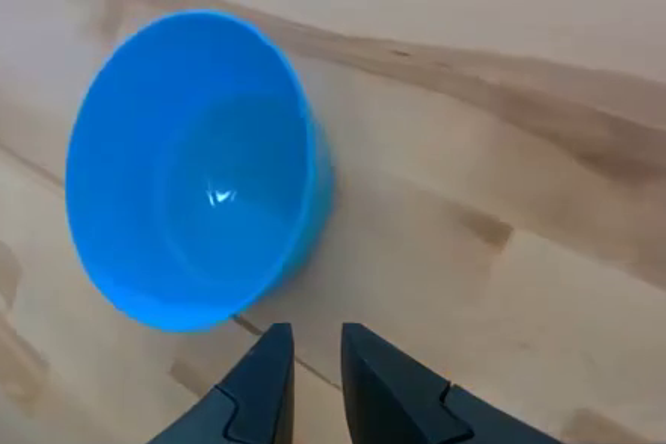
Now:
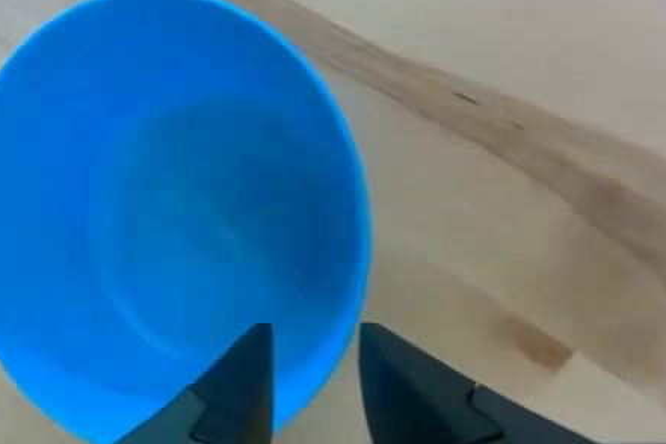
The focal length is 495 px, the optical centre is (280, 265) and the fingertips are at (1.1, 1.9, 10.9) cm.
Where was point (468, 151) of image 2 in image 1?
[408, 91]
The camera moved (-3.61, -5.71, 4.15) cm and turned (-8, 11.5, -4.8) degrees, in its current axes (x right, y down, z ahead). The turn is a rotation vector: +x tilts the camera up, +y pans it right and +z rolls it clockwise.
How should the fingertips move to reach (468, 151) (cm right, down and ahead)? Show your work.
Match in image 1: (408, 91)
Lens distortion: small
Corrected for the turn = (408, 91) rotated by (8, -11.5, 4.8) degrees = (328, 24)
Shift in x = 328 - 468 = -140 px
Pixels from centre = 328 - 280 = 48 px
Depth = (focal length * move right - pixels from centre * move ahead) / shift = (495 * (-3.61) - 48 * 4.15) / (-140) = (-1786.95 - 199.2) / (-140) = -1986.15 / (-140) = 14.2 cm
Right of the camera = (x - centre x) * depth / focal length = (468 - 280) * 14.2 / 495 = 5.4 cm
Down from the camera = (y - centre y) * depth / focal length = (151 - 265) * 14.2 / 495 = -3.3 cm
From the fingertips = (right, down, depth) - fingertips = (5.4, -3.3, 14.2) - (1.1, 1.9, 10.9) = (4.3, -5.2, 3.3) cm
Between the fingers? no
